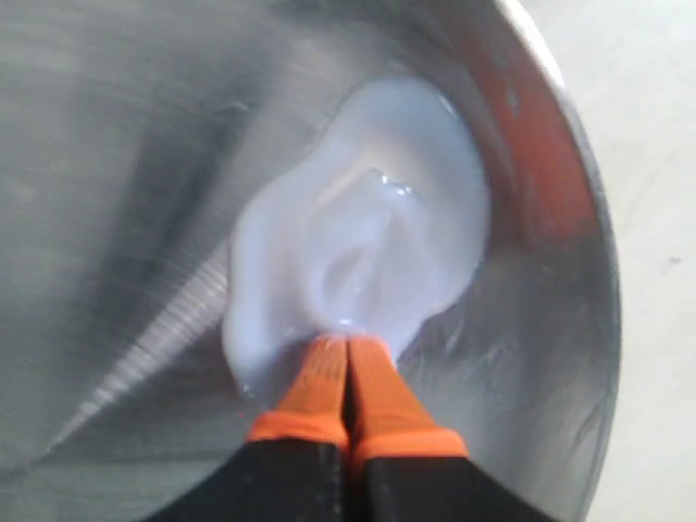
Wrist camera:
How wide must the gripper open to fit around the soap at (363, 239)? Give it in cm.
About 5 cm.
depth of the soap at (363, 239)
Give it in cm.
About 12 cm.
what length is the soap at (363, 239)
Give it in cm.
About 7 cm.
